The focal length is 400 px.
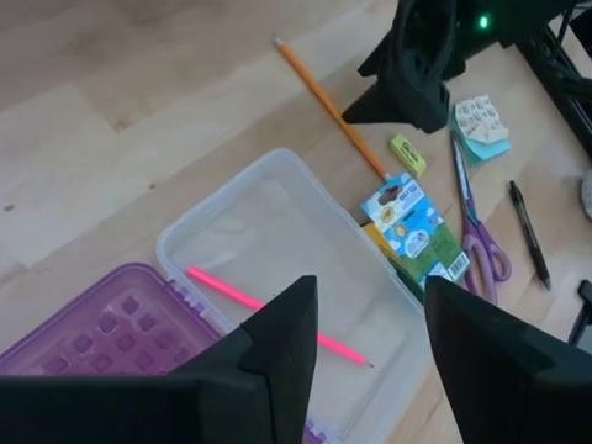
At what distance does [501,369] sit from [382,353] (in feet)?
0.981

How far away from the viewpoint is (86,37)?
1.026ft

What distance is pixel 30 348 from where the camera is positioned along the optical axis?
25.0 cm

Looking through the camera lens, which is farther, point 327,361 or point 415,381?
point 415,381

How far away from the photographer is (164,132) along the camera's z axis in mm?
319

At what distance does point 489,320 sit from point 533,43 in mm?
625

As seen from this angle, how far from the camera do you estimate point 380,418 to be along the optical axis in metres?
0.318

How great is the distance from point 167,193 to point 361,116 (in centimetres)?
17.1

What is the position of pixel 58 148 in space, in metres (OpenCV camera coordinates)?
(-0.160, -0.050, 0.287)

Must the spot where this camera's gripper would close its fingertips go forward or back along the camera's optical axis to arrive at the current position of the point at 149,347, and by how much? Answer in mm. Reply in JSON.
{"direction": "forward", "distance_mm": 168}

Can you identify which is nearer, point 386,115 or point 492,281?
point 386,115

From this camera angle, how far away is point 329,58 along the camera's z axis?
0.403 metres

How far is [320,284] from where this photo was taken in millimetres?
338

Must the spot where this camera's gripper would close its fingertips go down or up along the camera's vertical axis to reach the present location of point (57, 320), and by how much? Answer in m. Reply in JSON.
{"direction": "down", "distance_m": 0.038}

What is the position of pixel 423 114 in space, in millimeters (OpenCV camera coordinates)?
(90, -76, 274)

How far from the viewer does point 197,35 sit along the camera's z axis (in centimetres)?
35.0

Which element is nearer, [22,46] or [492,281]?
[22,46]

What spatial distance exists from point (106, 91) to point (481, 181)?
15.34 inches

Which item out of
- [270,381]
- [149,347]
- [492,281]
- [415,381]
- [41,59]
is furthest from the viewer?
[492,281]

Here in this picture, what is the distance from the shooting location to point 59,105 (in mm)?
294

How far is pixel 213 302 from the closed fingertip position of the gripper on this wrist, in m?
0.211

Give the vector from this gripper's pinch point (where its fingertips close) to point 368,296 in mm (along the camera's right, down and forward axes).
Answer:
(44, 47, 245)

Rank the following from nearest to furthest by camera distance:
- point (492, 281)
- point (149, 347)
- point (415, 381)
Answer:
point (149, 347) → point (415, 381) → point (492, 281)

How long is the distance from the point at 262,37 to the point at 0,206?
0.248 metres

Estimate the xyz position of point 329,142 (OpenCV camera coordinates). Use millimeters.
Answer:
(33, -75, 379)

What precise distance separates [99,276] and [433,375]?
29.5 centimetres

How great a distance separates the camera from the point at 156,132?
31.7 centimetres
